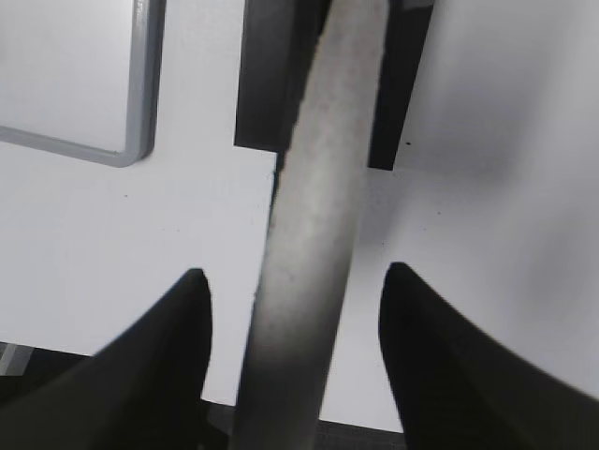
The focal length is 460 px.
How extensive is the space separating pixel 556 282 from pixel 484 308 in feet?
0.13

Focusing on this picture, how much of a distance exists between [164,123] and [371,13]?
0.554 ft

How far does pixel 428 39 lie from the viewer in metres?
0.20

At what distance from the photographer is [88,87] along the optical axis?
0.21 meters

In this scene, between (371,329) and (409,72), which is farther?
(371,329)

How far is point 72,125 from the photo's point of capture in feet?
0.72

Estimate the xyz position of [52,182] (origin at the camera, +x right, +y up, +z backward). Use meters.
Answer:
(-0.129, 0.013, -0.241)

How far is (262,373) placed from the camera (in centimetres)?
9.2

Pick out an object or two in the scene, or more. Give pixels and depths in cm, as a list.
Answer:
- knife stand (267,66): 20.5 cm
- knife handle (314,207): 8.2 cm

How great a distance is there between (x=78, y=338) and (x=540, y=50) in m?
0.30

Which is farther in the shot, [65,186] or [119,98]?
[65,186]

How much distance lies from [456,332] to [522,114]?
0.525 feet

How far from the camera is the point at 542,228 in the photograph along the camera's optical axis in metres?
0.24

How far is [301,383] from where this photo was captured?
0.09m

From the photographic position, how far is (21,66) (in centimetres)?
20.8

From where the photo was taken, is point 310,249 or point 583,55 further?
point 583,55

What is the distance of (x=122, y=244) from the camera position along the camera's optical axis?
257 millimetres

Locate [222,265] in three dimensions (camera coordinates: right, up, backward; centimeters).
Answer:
(-4.5, -3.3, -26.0)
